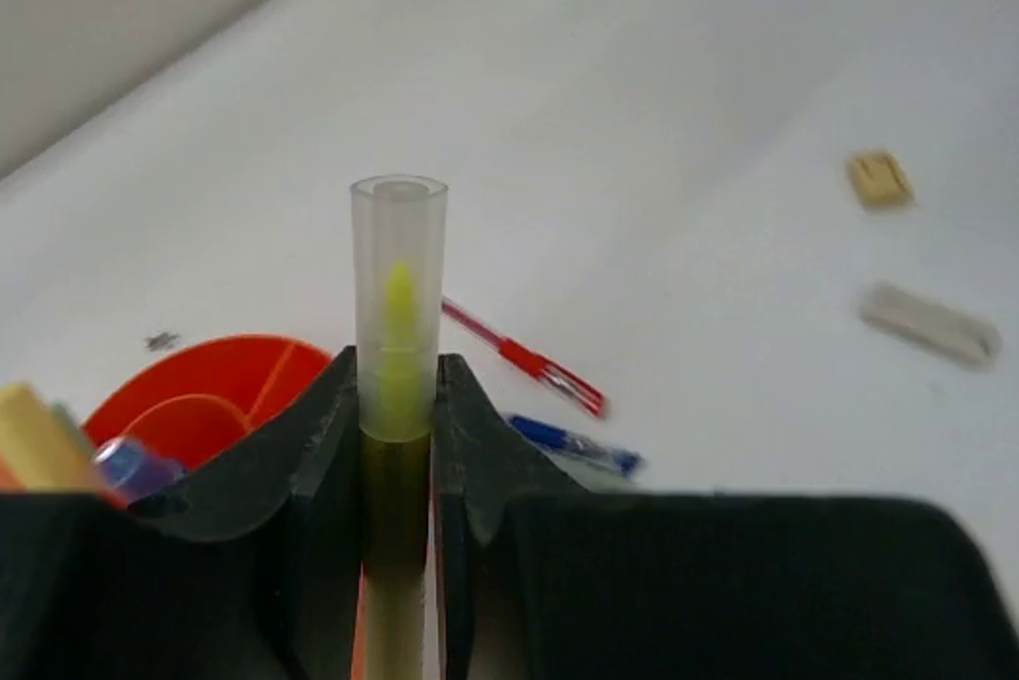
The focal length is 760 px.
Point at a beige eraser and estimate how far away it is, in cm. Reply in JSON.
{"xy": [881, 182], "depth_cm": 41.2}
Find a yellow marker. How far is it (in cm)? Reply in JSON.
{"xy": [35, 443], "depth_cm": 27.2}
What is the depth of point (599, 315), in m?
0.412
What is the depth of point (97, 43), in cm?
60.6
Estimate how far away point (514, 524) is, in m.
0.037
